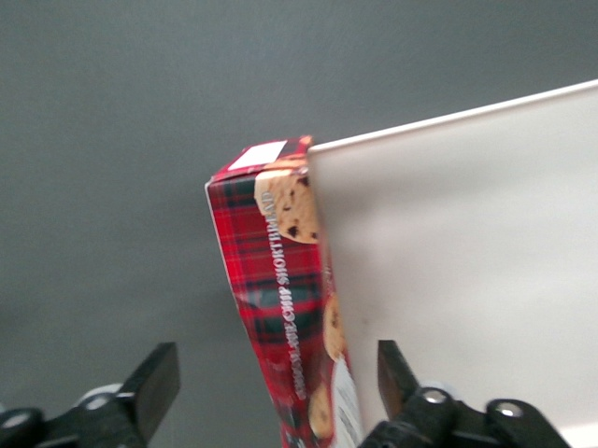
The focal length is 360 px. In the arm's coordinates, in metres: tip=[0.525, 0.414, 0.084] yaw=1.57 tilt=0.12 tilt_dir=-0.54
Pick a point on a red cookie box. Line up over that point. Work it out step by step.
Red cookie box: at (285, 317)
Going straight down, the gripper lands at: (274, 344)
Gap right in the image ≈ 0.007 m
Gap up in the image ≈ 0.024 m
Image right, in the arm's axes = (cos(yaw), sin(yaw)) = (cos(1.57), sin(1.57)) = (0.001, 1.000)
Image up, in the arm's axes = (-sin(yaw), cos(yaw)) = (-1.000, 0.001)
Move = gap right × image right + gap up × image up = 0.007 × (0.001, 1.000) + 0.024 × (-1.000, 0.001) = (-0.024, 0.007) m
Goal = tip + move = (0.525, 0.414) + (-0.024, 0.007) = (0.501, 0.421) m
Length of the move = √((-0.024)² + 0.007²) = 0.025 m
Already lined up (within 0.02 m)? 0.025 ≥ 0.02, so no
